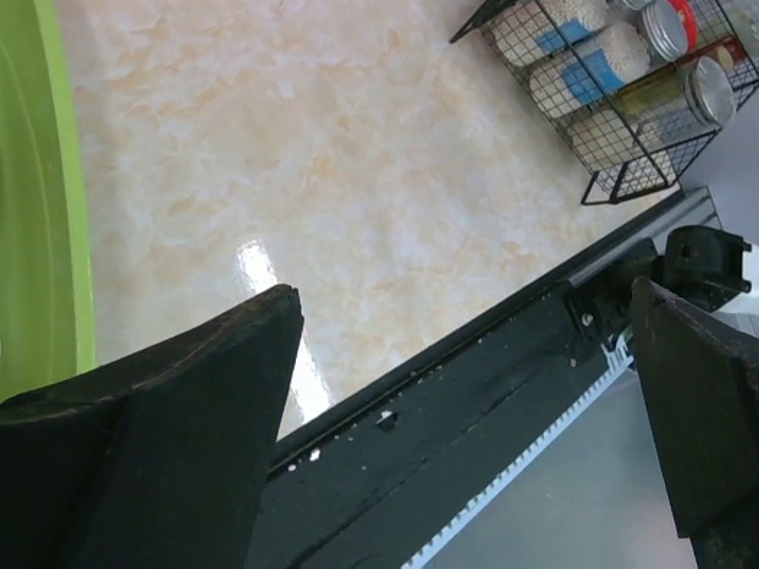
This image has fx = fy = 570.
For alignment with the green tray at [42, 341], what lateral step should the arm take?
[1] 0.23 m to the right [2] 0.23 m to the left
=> [2] 0.23 m to the left
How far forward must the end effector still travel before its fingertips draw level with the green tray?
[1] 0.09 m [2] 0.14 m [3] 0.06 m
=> [3] 0.06 m
